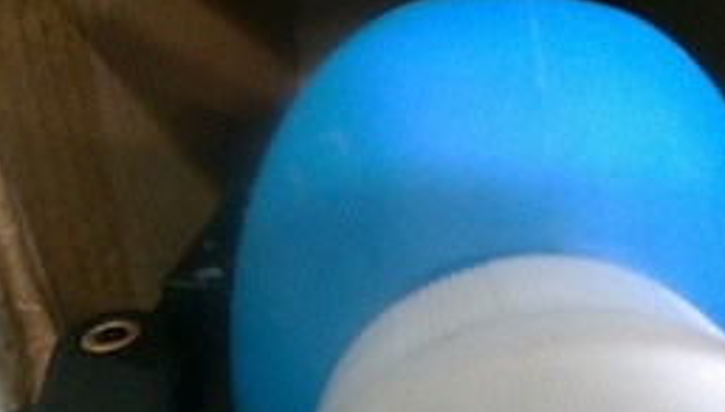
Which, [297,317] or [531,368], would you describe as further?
[297,317]

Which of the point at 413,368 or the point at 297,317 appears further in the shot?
the point at 297,317

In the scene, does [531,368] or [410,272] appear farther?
[410,272]

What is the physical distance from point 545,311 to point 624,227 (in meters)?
0.021

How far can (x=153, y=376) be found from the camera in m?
0.076

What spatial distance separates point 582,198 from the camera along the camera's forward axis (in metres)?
0.074

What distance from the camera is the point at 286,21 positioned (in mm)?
200

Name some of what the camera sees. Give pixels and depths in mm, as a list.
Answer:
- rounded blue bottle [503, 190]: 74 mm

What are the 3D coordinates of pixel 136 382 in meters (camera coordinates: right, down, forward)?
(-0.027, 0.021, 0.075)

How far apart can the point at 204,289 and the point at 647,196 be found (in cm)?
6.2

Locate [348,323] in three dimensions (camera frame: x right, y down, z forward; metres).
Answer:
(-0.002, 0.015, 0.078)

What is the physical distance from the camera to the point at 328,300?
79 mm

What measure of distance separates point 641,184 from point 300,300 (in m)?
0.046

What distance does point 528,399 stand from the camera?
0.053 meters

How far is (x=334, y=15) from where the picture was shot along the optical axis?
206mm

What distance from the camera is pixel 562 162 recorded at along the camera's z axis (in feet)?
0.242

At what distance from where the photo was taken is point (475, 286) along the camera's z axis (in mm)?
69

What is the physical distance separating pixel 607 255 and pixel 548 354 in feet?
0.078
